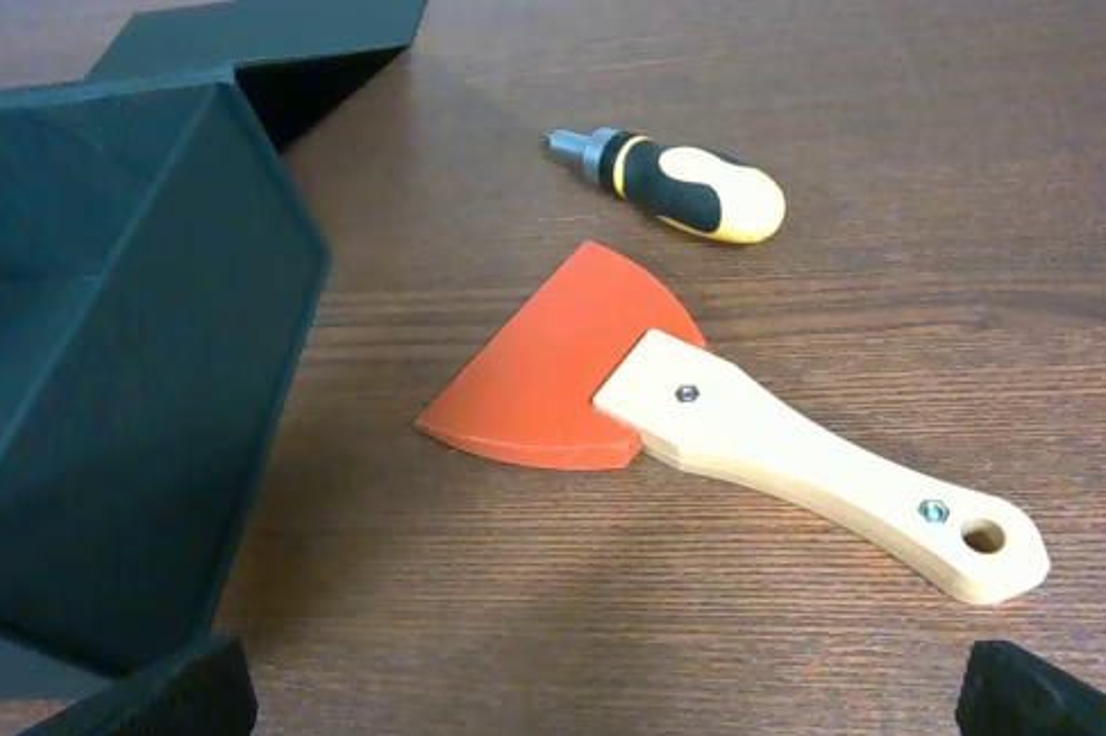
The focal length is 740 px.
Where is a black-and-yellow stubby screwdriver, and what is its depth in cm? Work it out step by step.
Pixel: (714, 196)
Opposite edges: (652, 212), (674, 147)
Span in the image = sqrt((674 - 652)**2 + (212 - 147)**2) = 69 px
Actual span ~ 2.4 cm
Depth = focal length * actual span / span in the image = 740 * 2.4 / 69 = 25.7 cm
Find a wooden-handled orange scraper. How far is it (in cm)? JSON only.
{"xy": [598, 382], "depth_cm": 23.7}
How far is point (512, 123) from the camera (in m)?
0.350
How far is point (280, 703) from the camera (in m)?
0.204
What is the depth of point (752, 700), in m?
0.188
